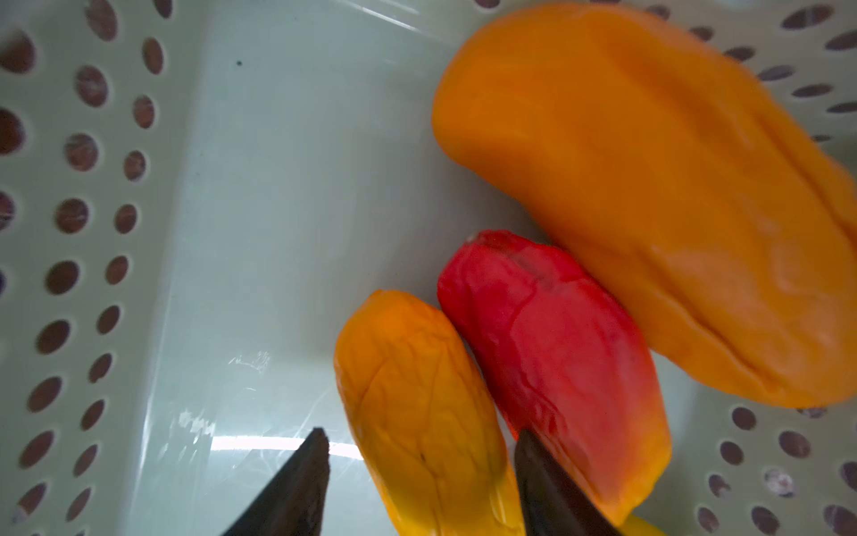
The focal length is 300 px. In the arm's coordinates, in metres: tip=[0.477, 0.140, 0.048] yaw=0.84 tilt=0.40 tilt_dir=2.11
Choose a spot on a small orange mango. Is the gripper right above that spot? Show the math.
Small orange mango: at (418, 385)
Going straight down, the gripper lands at: (420, 441)
Error right in the picture ~ -0.002 m
Error up in the picture ~ 0.022 m
Picture right, in the arm's axes = (cos(yaw), sin(yaw)) = (cos(0.84), sin(0.84)) = (0.667, 0.745)
Picture up, in the arm's axes = (-sin(yaw), cos(yaw)) = (-0.745, 0.667)
Move = error right * picture right + error up * picture up = -0.002 * (0.667, 0.745) + 0.022 * (-0.745, 0.667) = (-0.018, 0.013) m
New position = tip + move = (0.477, 0.140) + (-0.018, 0.013) = (0.459, 0.153) m
Distance to move = sqrt((-0.018)**2 + 0.013**2) = 0.022 m
Lined up (within 0.02 m)? 0.022 >= 0.02, so no
